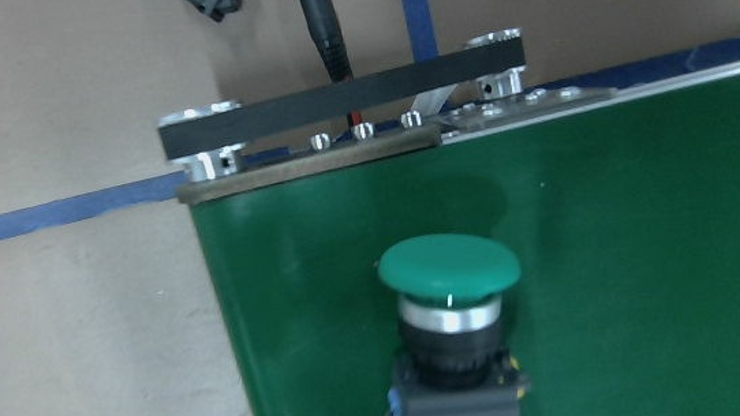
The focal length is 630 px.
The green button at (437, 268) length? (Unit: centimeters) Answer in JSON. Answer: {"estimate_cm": 4.2}
